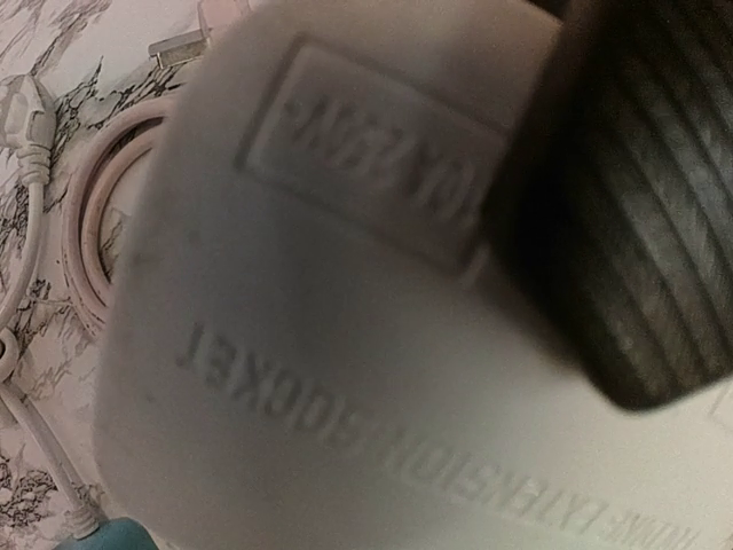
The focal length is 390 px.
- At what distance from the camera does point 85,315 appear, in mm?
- About 118 millimetres.
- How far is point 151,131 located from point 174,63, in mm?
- About 37 millimetres.
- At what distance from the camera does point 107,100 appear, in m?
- About 0.131 metres.
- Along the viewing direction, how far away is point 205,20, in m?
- About 0.134 metres.
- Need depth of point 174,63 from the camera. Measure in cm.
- About 13.2 centimetres.
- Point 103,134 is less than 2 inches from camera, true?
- No.
